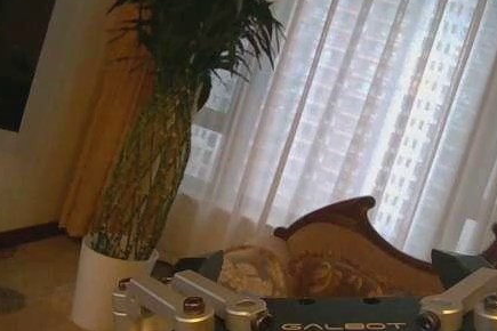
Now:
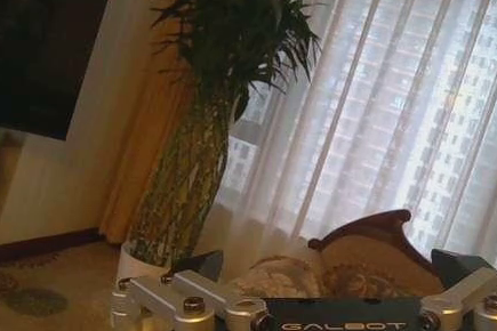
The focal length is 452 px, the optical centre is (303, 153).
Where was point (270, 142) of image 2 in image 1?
[235, 129]
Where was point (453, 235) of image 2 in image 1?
[418, 218]
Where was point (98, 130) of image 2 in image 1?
[55, 120]
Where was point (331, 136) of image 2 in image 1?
[297, 122]
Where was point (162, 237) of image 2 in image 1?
[125, 230]
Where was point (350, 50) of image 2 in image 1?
[315, 36]
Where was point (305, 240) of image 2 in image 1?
[272, 228]
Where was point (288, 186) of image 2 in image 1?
[254, 175]
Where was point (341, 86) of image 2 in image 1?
[306, 72]
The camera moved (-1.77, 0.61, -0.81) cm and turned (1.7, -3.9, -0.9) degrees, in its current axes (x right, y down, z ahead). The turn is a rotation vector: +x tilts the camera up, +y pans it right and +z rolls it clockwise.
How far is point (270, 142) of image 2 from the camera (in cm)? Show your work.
Same point in image 1: (235, 129)
Lens distortion: small
Corrected for the turn = (235, 129) rotated by (-1.7, 3.9, 0.9) degrees = (267, 142)
Parallax in x = 267 - 270 = -3 px, too small to triangulate
Depth by eye ≈ 263.6 cm
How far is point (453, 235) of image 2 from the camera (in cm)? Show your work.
Same point in image 1: (418, 218)
Lens distortion: small
Corrected for the turn = (418, 218) rotated by (-1.7, 3.9, 0.9) degrees = (451, 235)
Parallax in x = 451 - 453 = -2 px, too small to triangulate
Depth by eye ≈ 237.5 cm
